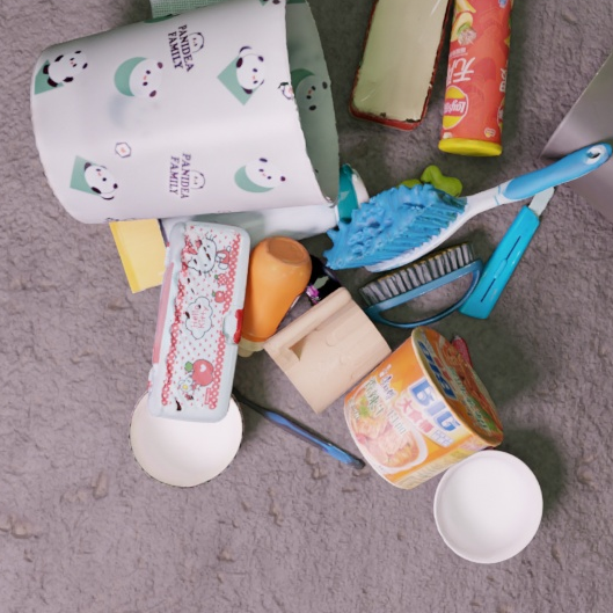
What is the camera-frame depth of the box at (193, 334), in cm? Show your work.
Edge pixels: (213, 223), (185, 421)
Physical span across the line of sight ≈ 20.1 cm
Apparent span = √((213 - 185)² + (421 - 223)²) = 200 px
Focal length ≈ 1060 px
Distance from the camera = focal length × physical span / apparent span = 1060 × 20.1 / 200 = 106.5 cm
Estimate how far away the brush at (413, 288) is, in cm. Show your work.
Edge pixels: (366, 314), (482, 264)
Physical span across the line of sight ≈ 14.0 cm
Apparent span = √((482 - 366)² + (314 - 264)²) = 126 px
Distance from the camera = focal length × physical span / apparent span = 1060 × 14.0 / 126 = 117.8 cm
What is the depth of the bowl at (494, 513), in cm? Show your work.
Edge pixels: (487, 450), (487, 564)
Physical span across the line of sight ≈ 12.5 cm
Apparent span = 564 - 450 = 114 px
Distance from the camera = focal length × physical span / apparent span = 1060 × 12.5 / 114 = 116.2 cm
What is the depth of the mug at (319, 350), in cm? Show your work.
Edge pixels: (289, 380), (368, 317)
Physical span across the line of sight ≈ 10.8 cm
Apparent span = √((368 - 289)² + (380 - 317)²) = 101 px
Distance from the camera = focal length × physical span / apparent span = 1060 × 10.8 / 101 = 113.3 cm
